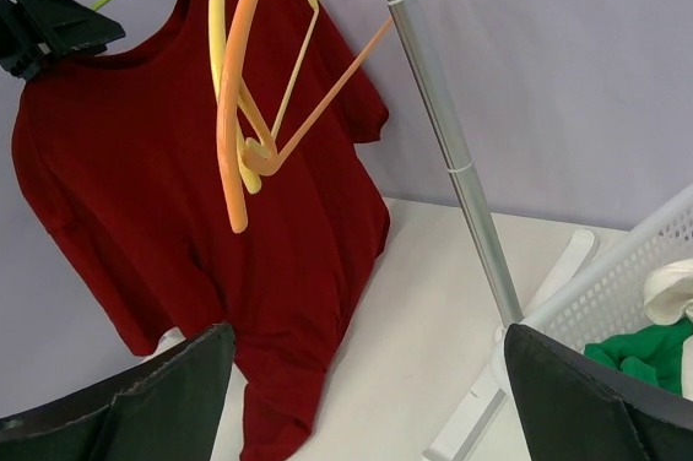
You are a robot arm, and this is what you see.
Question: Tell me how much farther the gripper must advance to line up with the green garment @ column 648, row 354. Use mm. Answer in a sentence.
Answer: Depth-wise, along the approach, the green garment @ column 648, row 354 lies in front of the fingers by 138 mm.

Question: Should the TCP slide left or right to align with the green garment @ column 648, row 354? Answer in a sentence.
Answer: To line up with the green garment @ column 648, row 354, the gripper must shift right.

